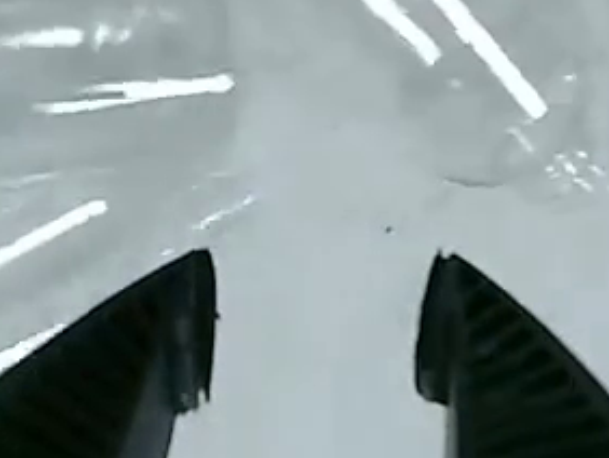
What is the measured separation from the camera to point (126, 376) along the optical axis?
4.46 inches

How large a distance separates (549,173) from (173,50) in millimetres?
101

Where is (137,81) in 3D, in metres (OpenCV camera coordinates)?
(-0.036, -0.032, 0.207)

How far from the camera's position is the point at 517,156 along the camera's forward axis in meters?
0.241

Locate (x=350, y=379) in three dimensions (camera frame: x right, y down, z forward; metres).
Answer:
(0.012, 0.038, 0.248)

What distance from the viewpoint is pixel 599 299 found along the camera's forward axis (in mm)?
265

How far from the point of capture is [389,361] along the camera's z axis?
0.817ft

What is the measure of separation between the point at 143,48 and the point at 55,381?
0.357 ft

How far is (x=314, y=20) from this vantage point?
0.698 ft

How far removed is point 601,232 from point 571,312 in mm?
24

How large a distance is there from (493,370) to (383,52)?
122mm

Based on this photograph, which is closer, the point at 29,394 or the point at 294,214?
the point at 29,394

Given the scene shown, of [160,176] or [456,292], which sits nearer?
[456,292]

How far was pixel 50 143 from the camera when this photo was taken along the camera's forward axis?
20.9 centimetres

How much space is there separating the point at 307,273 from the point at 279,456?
52 mm

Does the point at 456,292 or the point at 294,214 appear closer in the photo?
the point at 456,292

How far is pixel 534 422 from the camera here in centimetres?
10.4

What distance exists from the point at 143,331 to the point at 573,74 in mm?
150

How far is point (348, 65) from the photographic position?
219mm

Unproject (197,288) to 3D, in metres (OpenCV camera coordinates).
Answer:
(-0.015, 0.008, 0.136)

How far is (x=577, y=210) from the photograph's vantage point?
251 millimetres
